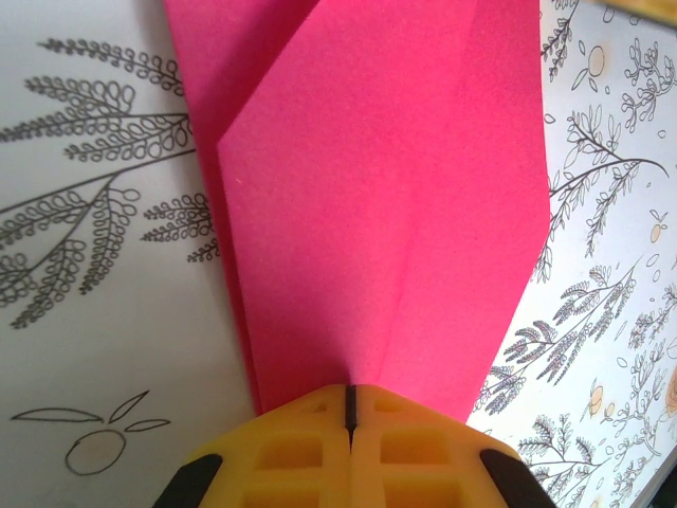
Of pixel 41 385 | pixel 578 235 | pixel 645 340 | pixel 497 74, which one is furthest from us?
pixel 645 340

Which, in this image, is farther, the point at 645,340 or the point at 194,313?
the point at 645,340

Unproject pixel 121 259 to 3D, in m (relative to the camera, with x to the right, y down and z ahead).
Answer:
(-0.035, 0.001, 0.064)

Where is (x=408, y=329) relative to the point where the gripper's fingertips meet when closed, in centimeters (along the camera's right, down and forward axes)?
(1.4, -1.6, 0.6)

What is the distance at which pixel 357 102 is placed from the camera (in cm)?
7.8

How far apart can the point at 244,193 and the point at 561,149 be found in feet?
0.330

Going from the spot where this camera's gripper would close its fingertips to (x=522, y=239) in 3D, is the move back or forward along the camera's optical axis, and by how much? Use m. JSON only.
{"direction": "forward", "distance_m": 0.023}

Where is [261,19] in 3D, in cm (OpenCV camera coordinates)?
(-1.3, -3.8, 6.7)

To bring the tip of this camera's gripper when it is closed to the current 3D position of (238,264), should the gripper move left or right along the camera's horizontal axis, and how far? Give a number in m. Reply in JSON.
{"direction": "left", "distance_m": 0.020}

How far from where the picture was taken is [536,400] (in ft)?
0.482

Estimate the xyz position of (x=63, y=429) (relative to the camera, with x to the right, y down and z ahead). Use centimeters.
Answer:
(-4.4, 2.8, 6.5)

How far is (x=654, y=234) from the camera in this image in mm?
174

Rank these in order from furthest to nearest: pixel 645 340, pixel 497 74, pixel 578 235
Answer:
pixel 645 340
pixel 578 235
pixel 497 74

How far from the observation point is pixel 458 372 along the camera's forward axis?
0.115 metres

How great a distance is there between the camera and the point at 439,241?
0.100m

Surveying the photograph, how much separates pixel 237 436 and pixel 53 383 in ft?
0.097

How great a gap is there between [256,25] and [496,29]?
0.060 metres

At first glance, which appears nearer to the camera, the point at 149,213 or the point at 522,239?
the point at 149,213

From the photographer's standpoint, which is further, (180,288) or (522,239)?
(522,239)

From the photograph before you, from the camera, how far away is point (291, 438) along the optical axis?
70 millimetres

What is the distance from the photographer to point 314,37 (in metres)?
0.072

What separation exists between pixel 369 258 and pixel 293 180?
0.024 metres

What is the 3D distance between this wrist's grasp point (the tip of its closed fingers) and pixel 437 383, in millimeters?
30

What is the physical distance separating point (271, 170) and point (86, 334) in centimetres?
4.0

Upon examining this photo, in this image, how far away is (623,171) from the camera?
5.83 inches

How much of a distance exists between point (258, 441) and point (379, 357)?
0.117ft

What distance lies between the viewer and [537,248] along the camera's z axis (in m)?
0.122
